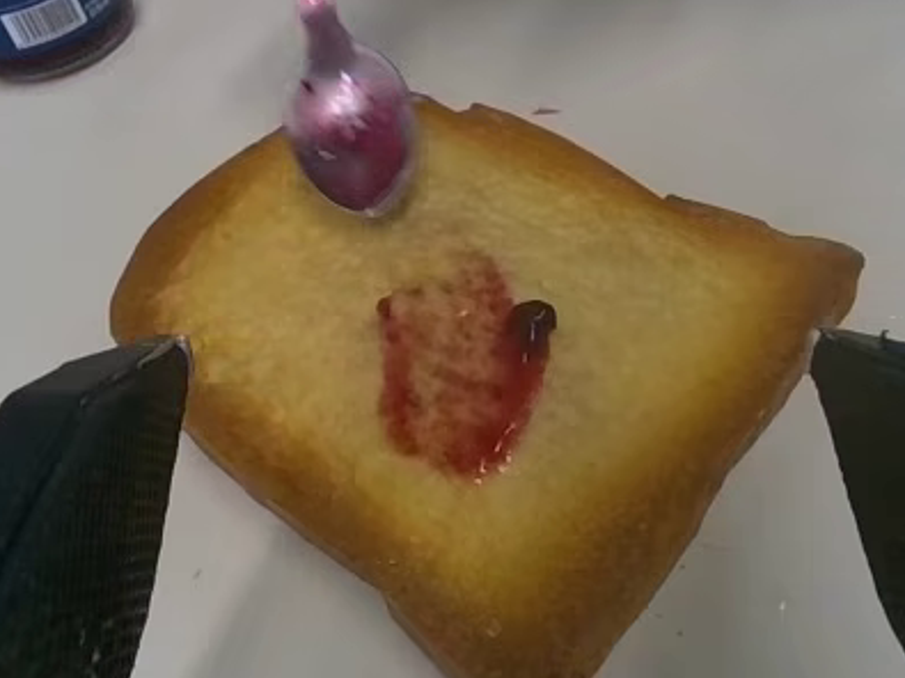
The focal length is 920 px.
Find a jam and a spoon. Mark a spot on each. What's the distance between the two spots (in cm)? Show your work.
Jam: pixel (466, 353), depth ≈ 17.6 cm
Spoon: pixel (349, 113), depth ≈ 19.2 cm
Difference across the image ≈ 5.5 cm
Depth difference = 19.2 − 17.6 = 1.6 cm
Distance = √(difference across the image² + depth difference²) = √(5.5² + 1.6²) = 5.7 cm
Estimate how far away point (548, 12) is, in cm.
28.0
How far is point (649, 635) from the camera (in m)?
0.159
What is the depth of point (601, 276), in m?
0.185
